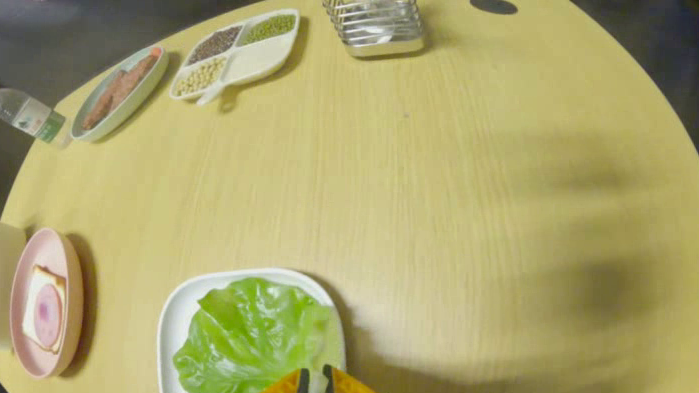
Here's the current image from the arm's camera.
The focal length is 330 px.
> Where in the image do you see the round table, and how far from the camera (in inches)?
(452, 203), 8.0 in
> Please tell me whether pixel (586, 247) or pixel (201, 231) is farther from the camera.
pixel (201, 231)
> Tell me whether pixel (125, 96) is closer to the camera than pixel (523, 364). Reply YES or NO.
NO
> Say the depth of the pink plate.
about 9.5 in
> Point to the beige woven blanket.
not visible
